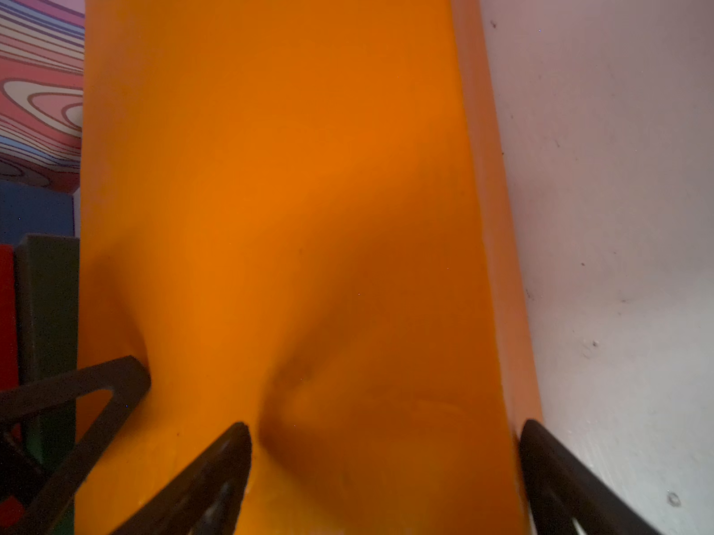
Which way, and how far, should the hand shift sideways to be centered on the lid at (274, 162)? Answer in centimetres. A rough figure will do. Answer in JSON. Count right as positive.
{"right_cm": -4}
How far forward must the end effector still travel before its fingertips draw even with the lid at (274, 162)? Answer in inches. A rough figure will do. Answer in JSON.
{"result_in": 2}
